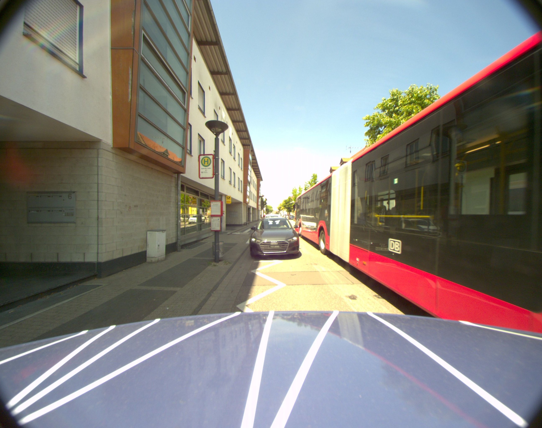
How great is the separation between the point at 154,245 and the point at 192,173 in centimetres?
452

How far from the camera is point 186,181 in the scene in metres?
8.89

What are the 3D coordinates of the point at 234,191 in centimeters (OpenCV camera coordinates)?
(-376, -243, 1918)

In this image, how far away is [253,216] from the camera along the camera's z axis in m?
44.3

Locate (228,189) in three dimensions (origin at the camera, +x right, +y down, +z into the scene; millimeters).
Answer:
(-3773, -2315, 16475)

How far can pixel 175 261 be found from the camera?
6613mm

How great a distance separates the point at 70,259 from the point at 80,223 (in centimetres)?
82

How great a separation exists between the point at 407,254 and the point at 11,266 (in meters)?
7.97

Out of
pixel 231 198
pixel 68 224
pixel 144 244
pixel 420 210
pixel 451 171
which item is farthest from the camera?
pixel 231 198

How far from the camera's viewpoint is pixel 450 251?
206 centimetres

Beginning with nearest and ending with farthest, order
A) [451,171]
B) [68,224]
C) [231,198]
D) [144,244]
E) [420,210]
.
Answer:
1. [451,171]
2. [68,224]
3. [420,210]
4. [144,244]
5. [231,198]

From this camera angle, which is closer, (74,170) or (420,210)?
(74,170)

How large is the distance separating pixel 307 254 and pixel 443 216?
5.27m

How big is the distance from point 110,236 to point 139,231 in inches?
38.7

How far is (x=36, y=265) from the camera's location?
4.30 m

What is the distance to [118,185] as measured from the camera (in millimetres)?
4876

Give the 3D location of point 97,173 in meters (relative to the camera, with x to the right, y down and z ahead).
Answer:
(-3.95, -0.96, 4.32)

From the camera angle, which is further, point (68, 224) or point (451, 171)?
point (68, 224)

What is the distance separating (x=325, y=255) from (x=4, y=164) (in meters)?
8.67

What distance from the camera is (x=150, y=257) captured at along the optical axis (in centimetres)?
582

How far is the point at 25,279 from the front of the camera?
4.28 meters

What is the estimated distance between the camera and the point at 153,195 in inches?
247
